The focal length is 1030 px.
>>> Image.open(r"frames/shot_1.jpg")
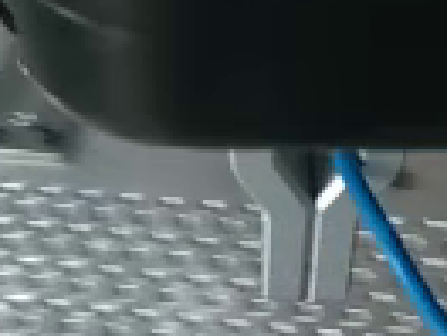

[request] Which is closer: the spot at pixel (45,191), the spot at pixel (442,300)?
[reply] spot at pixel (442,300)
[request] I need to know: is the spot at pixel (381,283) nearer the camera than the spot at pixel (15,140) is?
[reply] yes
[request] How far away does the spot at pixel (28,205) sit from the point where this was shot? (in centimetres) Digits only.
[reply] 48.5
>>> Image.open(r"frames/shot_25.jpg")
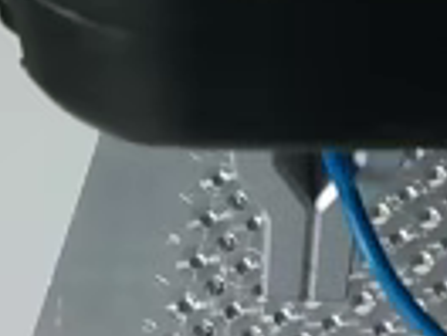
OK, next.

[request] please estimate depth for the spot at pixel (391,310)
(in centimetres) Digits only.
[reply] 38.9
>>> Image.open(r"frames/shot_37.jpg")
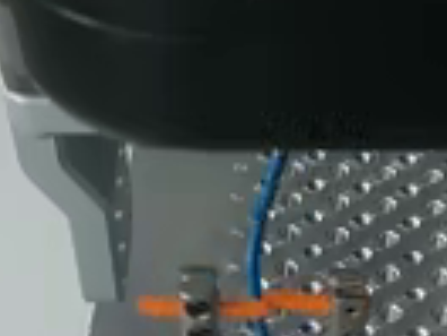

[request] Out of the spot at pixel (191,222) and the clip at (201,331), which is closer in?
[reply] clip at (201,331)
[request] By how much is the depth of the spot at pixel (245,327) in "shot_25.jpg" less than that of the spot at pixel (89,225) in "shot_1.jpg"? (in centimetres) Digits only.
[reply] 7.3
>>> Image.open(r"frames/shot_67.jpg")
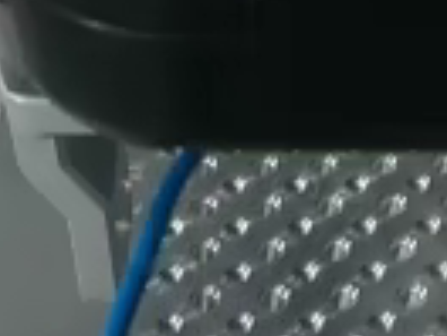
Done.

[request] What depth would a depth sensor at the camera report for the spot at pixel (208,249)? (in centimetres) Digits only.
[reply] 31.0
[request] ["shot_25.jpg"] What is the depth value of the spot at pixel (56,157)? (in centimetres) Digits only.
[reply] 133.4
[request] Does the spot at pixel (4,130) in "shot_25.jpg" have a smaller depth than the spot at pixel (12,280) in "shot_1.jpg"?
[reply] no
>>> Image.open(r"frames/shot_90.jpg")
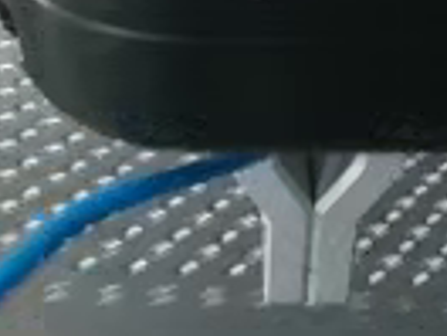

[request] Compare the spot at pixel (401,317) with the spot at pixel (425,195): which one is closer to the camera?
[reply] spot at pixel (401,317)
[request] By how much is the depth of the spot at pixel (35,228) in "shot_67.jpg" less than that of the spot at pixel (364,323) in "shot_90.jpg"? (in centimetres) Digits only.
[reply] 7.6
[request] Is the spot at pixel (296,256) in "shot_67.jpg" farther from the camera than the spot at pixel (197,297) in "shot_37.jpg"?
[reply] yes
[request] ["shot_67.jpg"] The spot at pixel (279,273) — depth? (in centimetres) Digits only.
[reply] 30.3
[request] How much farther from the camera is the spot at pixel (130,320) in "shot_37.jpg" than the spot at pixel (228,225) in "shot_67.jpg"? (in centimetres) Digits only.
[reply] 6.6
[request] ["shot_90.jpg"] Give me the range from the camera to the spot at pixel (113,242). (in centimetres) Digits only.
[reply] 40.0
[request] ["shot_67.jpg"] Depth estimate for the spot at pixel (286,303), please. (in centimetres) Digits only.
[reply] 29.3
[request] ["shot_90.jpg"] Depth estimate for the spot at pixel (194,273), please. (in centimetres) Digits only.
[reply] 39.5
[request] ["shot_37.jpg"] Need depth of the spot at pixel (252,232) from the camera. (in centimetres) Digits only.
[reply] 40.9
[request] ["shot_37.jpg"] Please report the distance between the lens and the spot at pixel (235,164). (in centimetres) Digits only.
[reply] 45.0
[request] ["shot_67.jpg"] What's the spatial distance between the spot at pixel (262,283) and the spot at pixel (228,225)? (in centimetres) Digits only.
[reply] 2.7
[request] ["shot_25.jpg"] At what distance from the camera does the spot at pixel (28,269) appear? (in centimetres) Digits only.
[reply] 125.2
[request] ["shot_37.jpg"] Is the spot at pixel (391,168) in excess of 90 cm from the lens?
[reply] no
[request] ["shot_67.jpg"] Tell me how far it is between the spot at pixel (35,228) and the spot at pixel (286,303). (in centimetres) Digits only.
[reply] 8.3
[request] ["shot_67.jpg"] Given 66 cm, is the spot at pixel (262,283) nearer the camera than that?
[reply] yes
